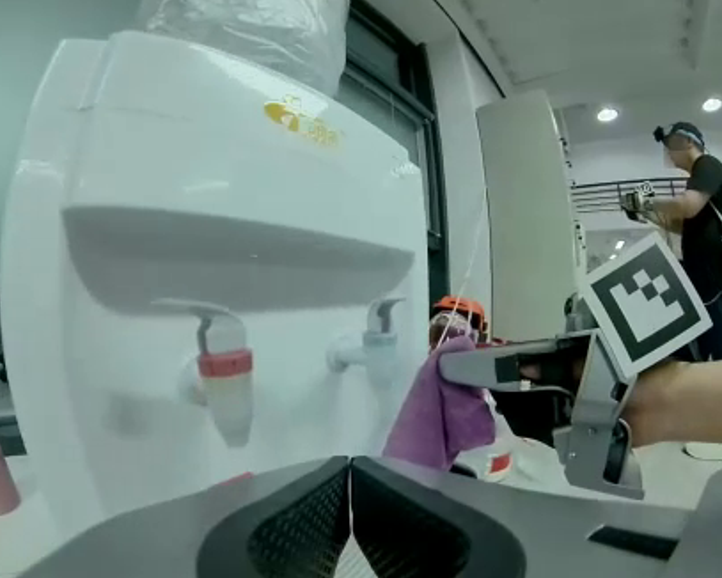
pixel 476,192 camera range:
1395 millimeters.
pixel 329,562 z distance from camera:
70 millimeters.
depth at pixel 192,445:
124 millimeters.
Distance (pixel 329,562, pixel 415,410):
172 millimeters.
